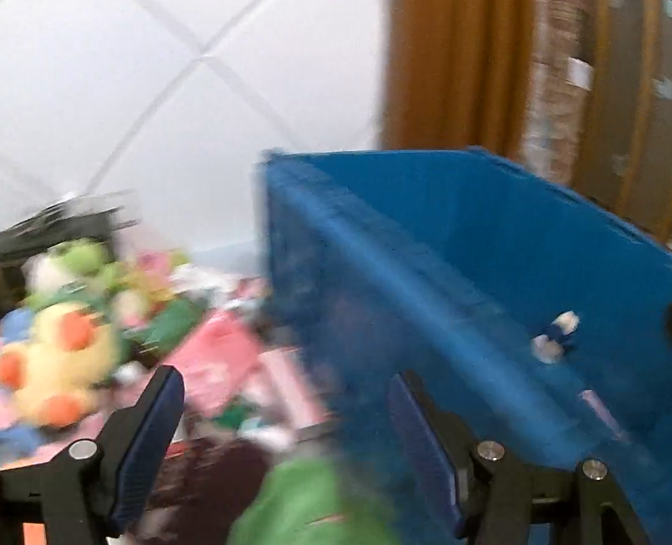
> How far is the point at 167,84 located from the point at 127,120?
A: 0.892 m
B: 0.440 m
C: 0.217 m
D: 0.107 m
D
> how much behind the point at 357,284 is the point at 167,84
A: 0.329 m
B: 0.230 m
A
> Estimate depth: the point at 586,260.
A: 0.477 m
B: 0.245 m
A
> At what distance from the camera does the point at 127,120 appear?
A: 0.628 m
B: 1.423 m
C: 0.946 m
A
> What's the depth of the point at 179,463 in this frame?
A: 0.086 m
B: 0.044 m
C: 0.332 m
D: 0.169 m
C
